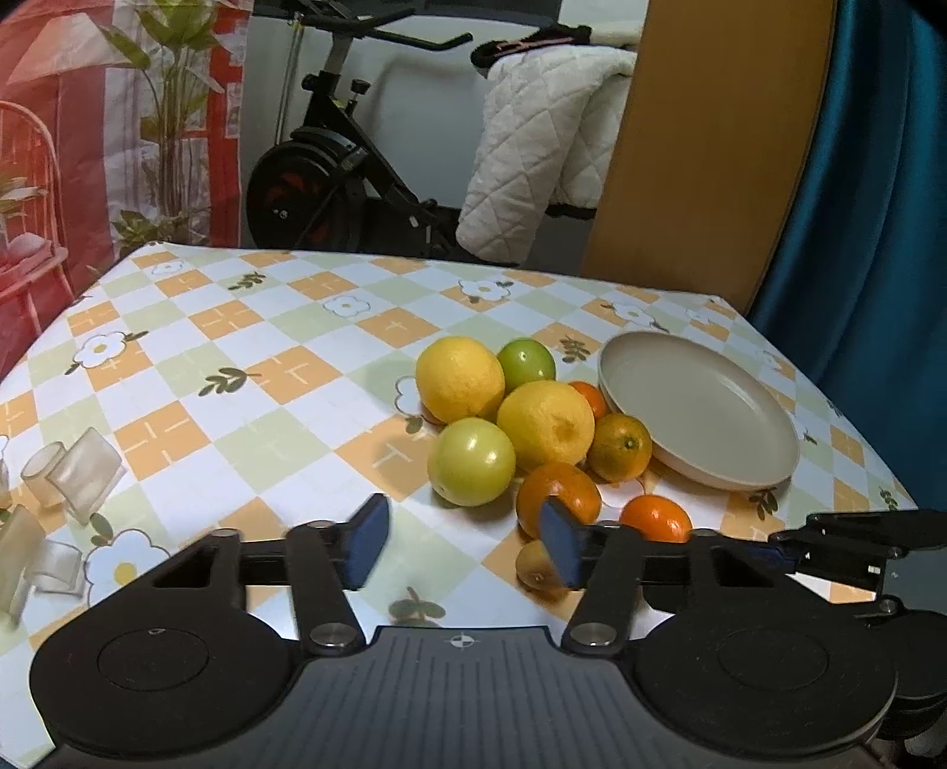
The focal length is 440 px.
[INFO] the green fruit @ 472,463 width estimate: 0.044 m.
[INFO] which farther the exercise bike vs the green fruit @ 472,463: The exercise bike.
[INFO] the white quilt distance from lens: 0.675 m.
